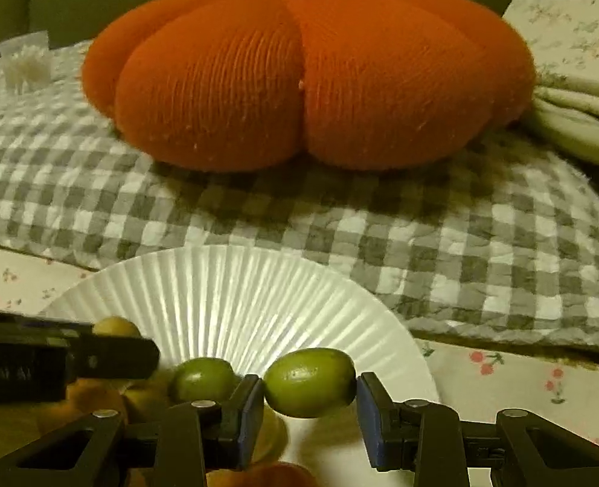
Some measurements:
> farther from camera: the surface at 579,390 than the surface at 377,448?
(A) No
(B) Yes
B
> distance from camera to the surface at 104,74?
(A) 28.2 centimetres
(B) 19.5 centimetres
A
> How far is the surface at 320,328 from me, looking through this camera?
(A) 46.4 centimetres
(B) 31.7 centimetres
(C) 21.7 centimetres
C
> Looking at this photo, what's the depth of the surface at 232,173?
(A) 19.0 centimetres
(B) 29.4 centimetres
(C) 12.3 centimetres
B
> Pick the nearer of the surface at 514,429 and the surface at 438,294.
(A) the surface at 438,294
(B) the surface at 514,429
B
